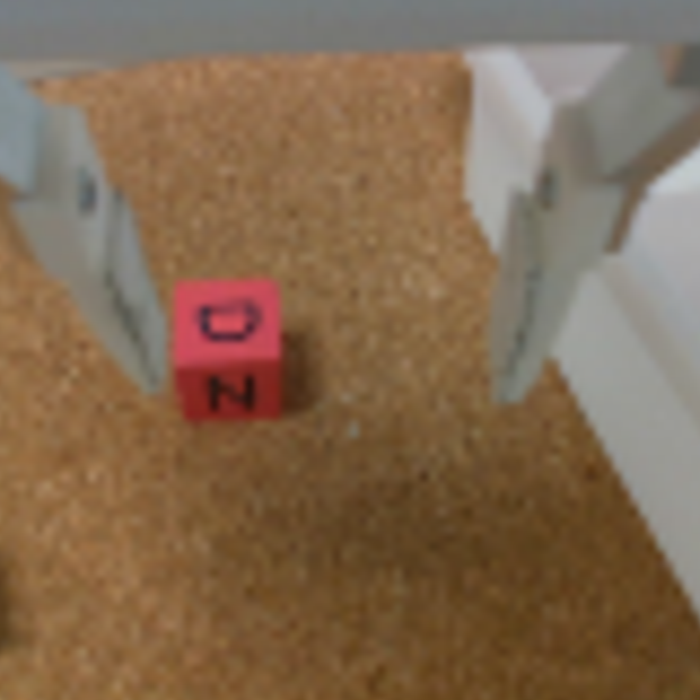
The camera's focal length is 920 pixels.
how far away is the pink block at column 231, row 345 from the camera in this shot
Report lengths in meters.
About 0.30 m
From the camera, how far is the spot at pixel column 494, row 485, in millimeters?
About 312 mm
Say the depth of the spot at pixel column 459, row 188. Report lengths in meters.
About 0.39 m
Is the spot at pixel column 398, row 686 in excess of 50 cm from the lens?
No
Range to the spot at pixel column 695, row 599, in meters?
About 0.29 m
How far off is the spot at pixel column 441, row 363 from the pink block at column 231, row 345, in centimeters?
About 8 cm
